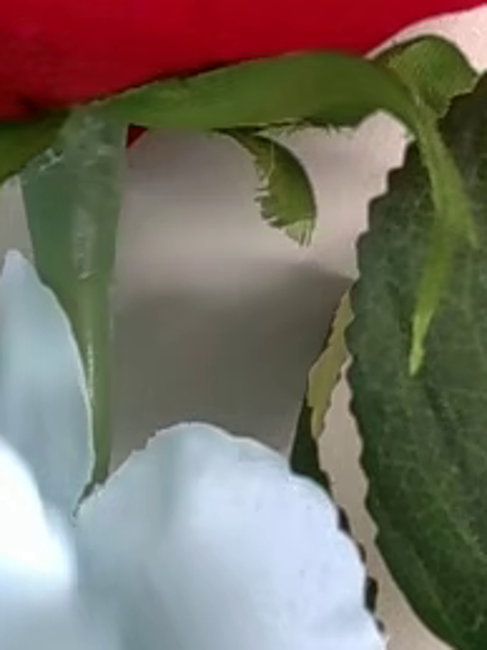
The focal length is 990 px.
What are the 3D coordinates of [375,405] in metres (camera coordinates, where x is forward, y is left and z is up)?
(0.082, -0.011, -0.007)

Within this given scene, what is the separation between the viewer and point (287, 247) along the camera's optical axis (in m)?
0.116

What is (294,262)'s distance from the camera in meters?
0.117

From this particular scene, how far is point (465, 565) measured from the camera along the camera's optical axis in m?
0.076

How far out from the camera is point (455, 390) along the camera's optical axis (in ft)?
0.254

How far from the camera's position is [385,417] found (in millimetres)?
81

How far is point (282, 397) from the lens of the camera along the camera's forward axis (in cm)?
11.8

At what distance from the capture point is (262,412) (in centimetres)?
11.9

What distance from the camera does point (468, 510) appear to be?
0.076 m

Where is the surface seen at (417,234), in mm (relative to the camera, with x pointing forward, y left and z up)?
(81, -15, 8)

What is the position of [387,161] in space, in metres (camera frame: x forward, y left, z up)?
(0.115, -0.017, 0.019)

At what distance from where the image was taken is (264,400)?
0.388 feet
